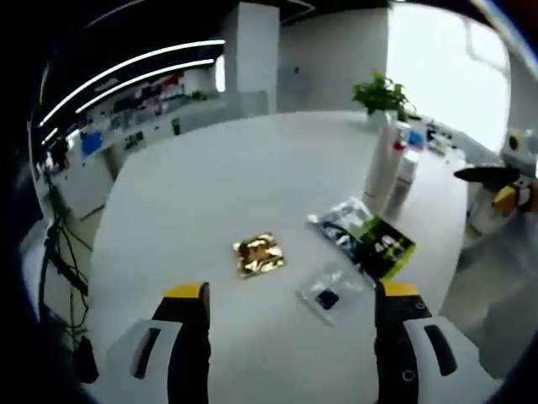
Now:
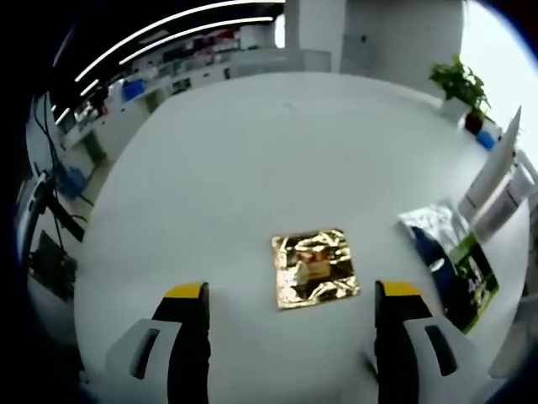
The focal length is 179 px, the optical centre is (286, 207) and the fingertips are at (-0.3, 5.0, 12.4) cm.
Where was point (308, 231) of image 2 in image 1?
[252, 237]
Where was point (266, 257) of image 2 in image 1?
[229, 256]
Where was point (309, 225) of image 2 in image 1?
[252, 234]
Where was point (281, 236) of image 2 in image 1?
[237, 243]
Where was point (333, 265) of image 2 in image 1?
[269, 252]
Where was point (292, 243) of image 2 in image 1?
[244, 245]
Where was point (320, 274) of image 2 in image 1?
[262, 258]
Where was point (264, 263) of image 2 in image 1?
[229, 258]
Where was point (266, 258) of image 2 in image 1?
[228, 257]
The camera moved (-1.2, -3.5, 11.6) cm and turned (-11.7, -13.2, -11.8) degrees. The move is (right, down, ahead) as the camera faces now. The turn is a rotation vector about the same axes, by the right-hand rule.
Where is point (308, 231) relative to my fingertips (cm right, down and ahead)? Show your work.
In image 1: (252, 237)
Lens distortion: small
Corrected for the turn = (252, 237) rotated by (11.7, 13.2, 11.8) degrees = (292, 197)
Parallax in y = 197 − 231 = -34 px
Pixels from centre = 197 − 207 = -10 px
Depth = (focal length × move down − pixels from centre × move ahead) / parallax = (179 × (-3.5) − (-10) × 11.6) / (-34) = (-626.5 − (-116)) / (-34) = -510.5 / (-34) = 15.0 cm
Right of the camera = (x − centre x) × depth / focal length = (308 − 286) × 15.0 / 179 = 1.8 cm
Down from the camera = (y − centre y) × depth / focal length = (231 − 207) × 15.0 / 179 = 2.0 cm
From the fingertips = (right, down, depth) − fingertips = (1.8, 2.0, 15.0) − (-0.3, 5.0, 12.4) = (2.1, -3.0, 2.6) cm
Would closing now pinch that exact spot? no
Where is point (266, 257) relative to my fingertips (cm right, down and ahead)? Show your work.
In image 1: (229, 256)
Lens distortion: small
Corrected for the turn = (229, 256) rotated by (11.7, 13.2, 11.8) degrees = (268, 209)
Parallax in y = 209 − 257 = -48 px
Pixels from centre = 209 − 207 = 2 px
Depth = (focal length × move down − pixels from centre × move ahead) / parallax = (179 × (-3.5) − 2 × 11.6) / (-48) = (-626.5 − 23.2) / (-48) = -649.7 / (-48) = 13.5 cm
Right of the camera = (x − centre x) × depth / focal length = (266 − 286) × 13.5 / 179 = -1.5 cm
Down from the camera = (y − centre y) × depth / focal length = (257 − 207) × 13.5 / 179 = 3.8 cm
From the fingertips = (right, down, depth) − fingertips = (-1.5, 3.8, 13.5) − (-0.3, 5.0, 12.4) = (-1.2, -1.2, 1.1) cm
Would closing now pinch that exact spot? maybe
